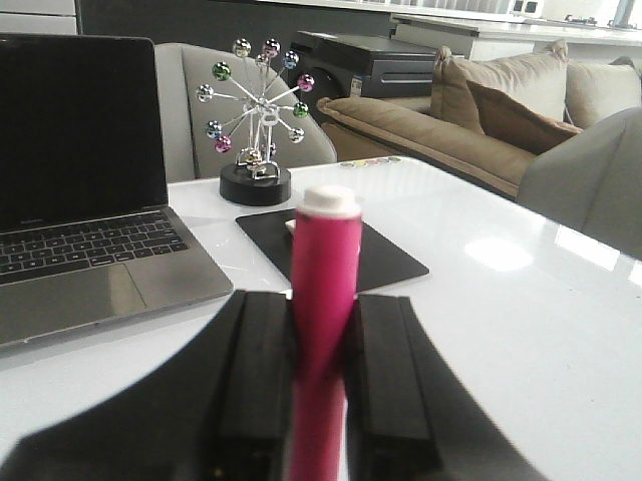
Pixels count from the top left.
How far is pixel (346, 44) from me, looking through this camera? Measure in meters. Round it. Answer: It's about 2.06 meters away.
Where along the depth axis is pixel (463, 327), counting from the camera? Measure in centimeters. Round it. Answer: It's roughly 49 centimeters from the lens.
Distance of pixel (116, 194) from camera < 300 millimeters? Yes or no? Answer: no
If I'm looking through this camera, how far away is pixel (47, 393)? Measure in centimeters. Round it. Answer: Somewhere near 36 centimeters.
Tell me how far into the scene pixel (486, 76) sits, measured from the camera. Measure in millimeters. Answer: Looks like 1782 millimeters.
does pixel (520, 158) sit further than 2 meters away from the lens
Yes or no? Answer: no
